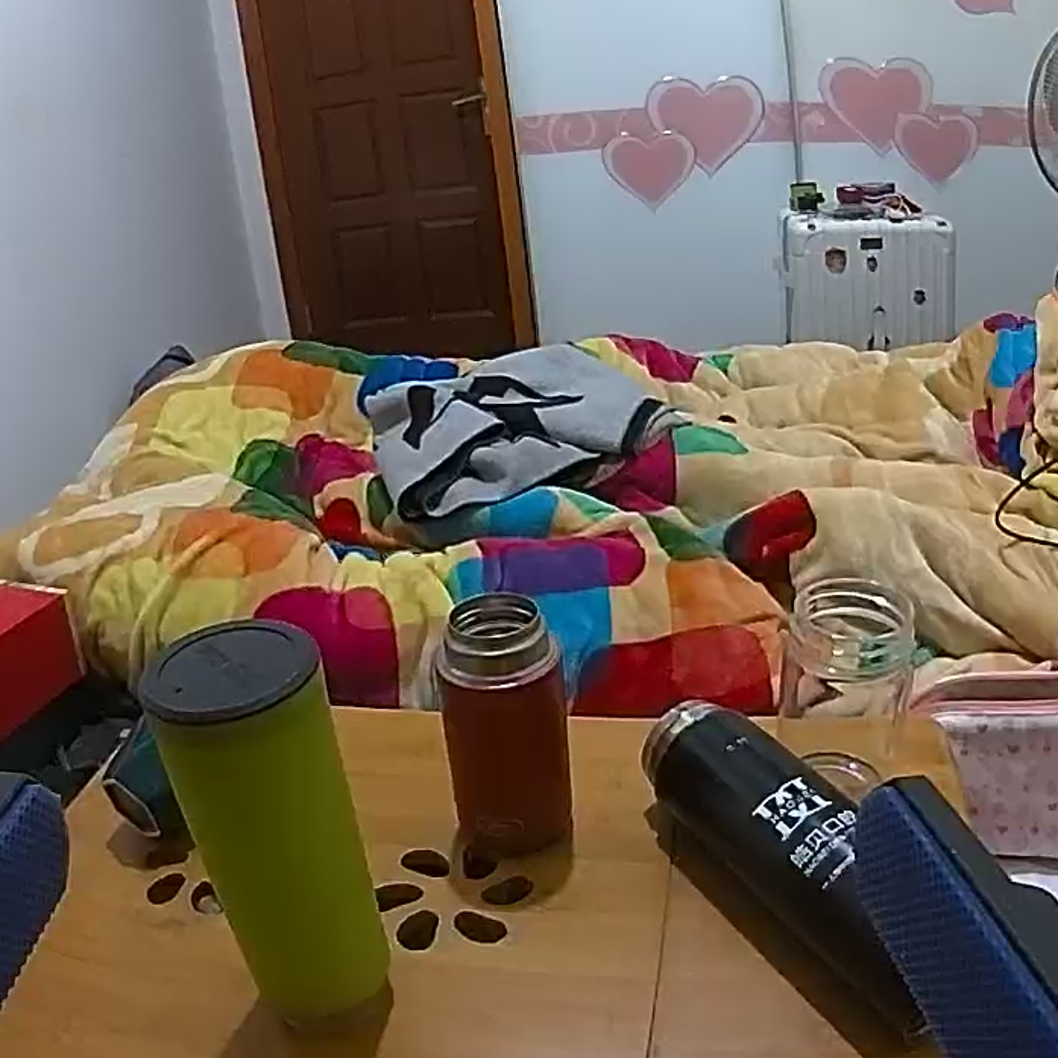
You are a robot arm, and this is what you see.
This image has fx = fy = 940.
Operator: Does the small red-brown bottle @ 506,726 have a width larger than 3 cm? (Y/N)
Robot: Y.
Operator: Determine if the black bottle @ 779,855 sits right or left of the small red-brown bottle @ 506,726 in the picture.
Robot: Right.
Operator: So in this shot, is the small red-brown bottle @ 506,726 right or left of the pink pouch?
Robot: Left.
Operator: Destination is the black bottle @ 779,855. Moving the pink pouch there: closer to the camera or farther from the camera?
Robot: Closer.
